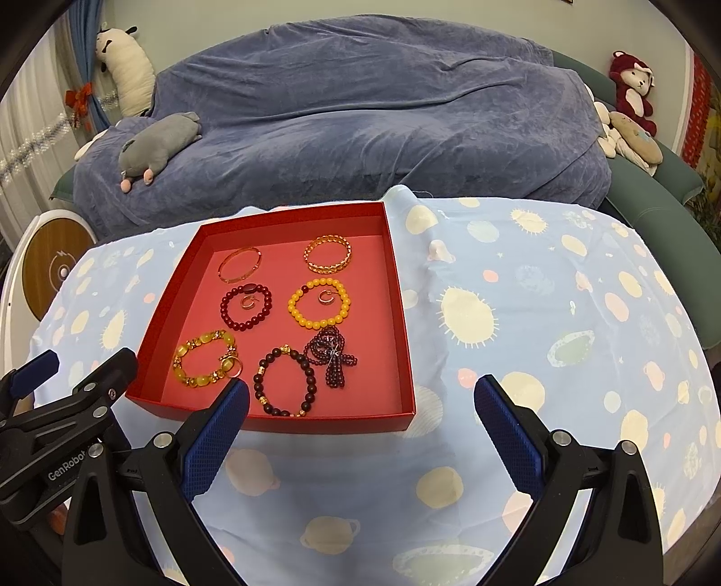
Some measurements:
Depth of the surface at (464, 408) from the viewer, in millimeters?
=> Looks like 205 mm.
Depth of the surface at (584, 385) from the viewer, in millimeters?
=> Looks like 202 mm.
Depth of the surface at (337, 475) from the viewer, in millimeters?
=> Looks like 180 mm.
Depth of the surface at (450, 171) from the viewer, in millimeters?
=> Looks like 762 mm.
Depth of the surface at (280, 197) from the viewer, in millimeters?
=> Looks like 802 mm.
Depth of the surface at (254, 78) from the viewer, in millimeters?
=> Looks like 865 mm.
